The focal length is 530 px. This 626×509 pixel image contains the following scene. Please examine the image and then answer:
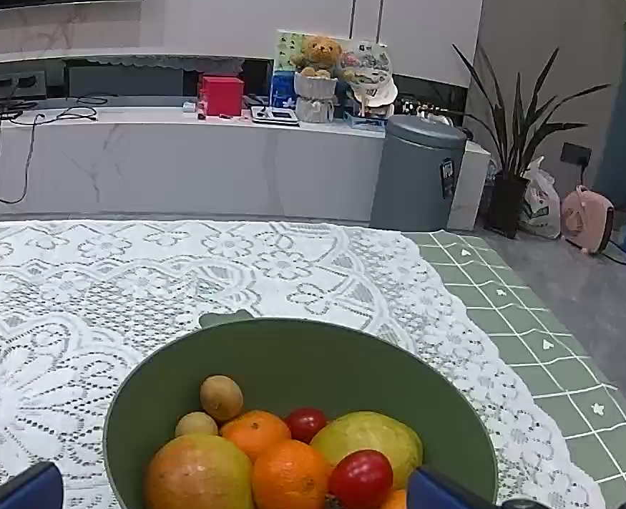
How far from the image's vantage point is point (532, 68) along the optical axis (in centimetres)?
195.3

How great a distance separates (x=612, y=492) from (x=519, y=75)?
6.319ft

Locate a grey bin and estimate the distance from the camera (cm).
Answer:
[421,175], 155.1 cm

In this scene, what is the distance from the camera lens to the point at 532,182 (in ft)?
6.49

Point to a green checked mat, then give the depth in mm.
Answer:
[553, 346], 514 mm

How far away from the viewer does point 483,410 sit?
40.9cm

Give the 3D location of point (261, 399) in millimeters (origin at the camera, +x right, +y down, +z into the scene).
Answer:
(-32, 92, 332)

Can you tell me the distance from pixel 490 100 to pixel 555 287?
2.443 ft

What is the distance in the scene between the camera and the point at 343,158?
5.690 ft

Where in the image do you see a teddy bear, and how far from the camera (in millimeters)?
[320, 56], 1742 millimeters

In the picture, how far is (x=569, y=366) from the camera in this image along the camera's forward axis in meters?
0.48

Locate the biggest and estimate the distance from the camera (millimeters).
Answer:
(198, 489), 237 millimeters

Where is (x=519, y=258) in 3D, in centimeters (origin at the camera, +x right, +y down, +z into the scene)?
(74.0, -0.8, 182.5)

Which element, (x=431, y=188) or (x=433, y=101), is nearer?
(x=431, y=188)

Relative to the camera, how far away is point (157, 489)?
0.24 m

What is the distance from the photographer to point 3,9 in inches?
56.29

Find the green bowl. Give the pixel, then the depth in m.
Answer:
[453,404], 0.293 m

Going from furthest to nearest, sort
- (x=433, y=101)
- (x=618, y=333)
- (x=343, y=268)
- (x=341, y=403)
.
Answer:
(x=433, y=101) → (x=618, y=333) → (x=343, y=268) → (x=341, y=403)

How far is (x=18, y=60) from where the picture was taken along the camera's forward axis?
5.229 feet

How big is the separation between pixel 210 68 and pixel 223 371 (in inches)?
66.46

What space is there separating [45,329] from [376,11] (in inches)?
68.09

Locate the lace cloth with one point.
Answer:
(16, 318)

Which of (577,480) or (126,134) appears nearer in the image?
(577,480)
